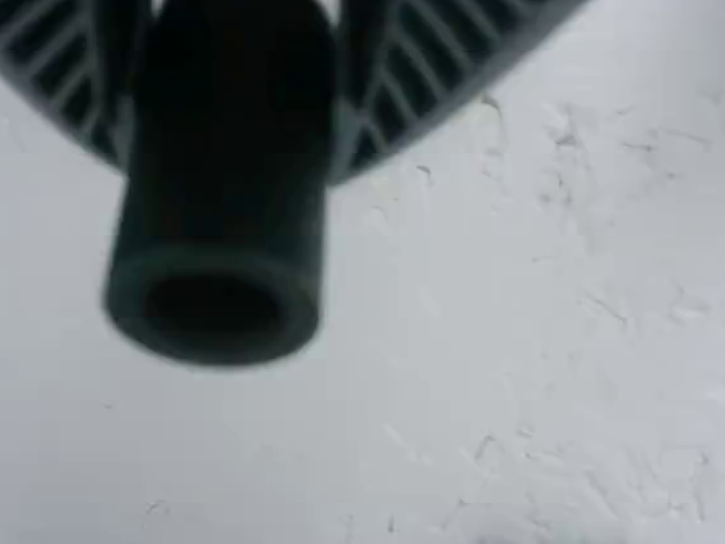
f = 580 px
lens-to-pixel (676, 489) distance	258mm.
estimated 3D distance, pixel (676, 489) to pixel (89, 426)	263mm.
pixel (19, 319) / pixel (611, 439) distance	274mm.
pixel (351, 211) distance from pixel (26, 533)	205mm.
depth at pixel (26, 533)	260mm.
